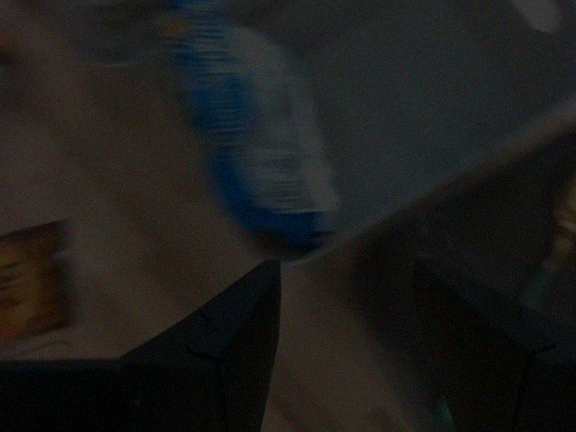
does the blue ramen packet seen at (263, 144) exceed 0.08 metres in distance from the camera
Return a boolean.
true
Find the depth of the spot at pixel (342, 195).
0.263 metres
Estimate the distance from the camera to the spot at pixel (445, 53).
0.258 metres
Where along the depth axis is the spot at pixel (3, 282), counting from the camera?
0.297 metres
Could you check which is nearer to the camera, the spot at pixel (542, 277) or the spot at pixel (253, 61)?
the spot at pixel (253, 61)
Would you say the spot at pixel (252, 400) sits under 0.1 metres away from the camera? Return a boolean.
true
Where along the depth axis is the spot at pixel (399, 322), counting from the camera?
0.247 metres
